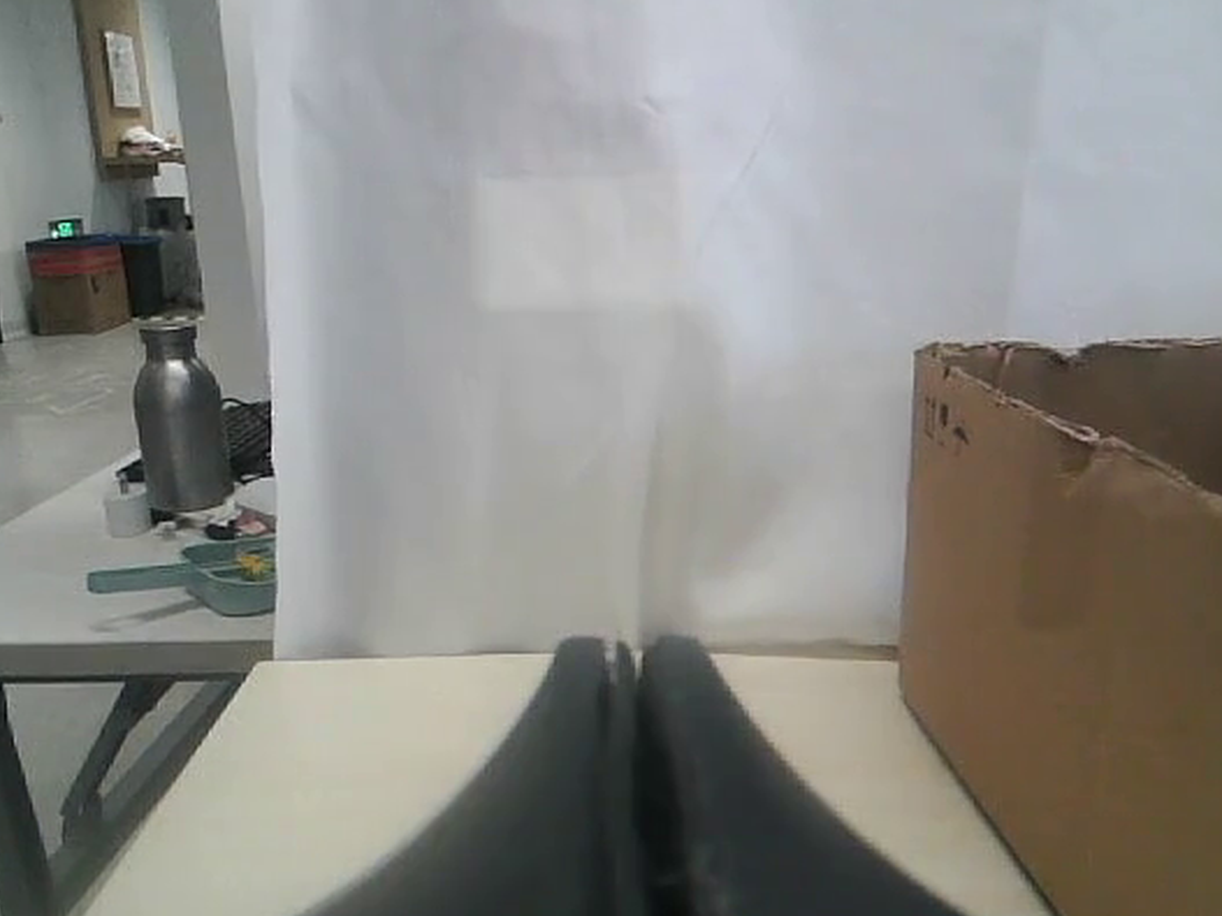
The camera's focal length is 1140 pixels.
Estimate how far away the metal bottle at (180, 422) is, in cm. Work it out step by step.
Actual size ≈ 18.3 cm
Edges: (167, 323), (192, 512)
Size in the image = sqrt((192 - 167)^2 + (512 - 323)^2) = 191 px
Distance from the camera = focal length * actual size / size in the image = 1140 * 18.3 / 191 = 109.2 cm
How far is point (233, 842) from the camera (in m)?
0.528
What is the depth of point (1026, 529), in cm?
46.0
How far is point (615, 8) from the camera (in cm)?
59.0
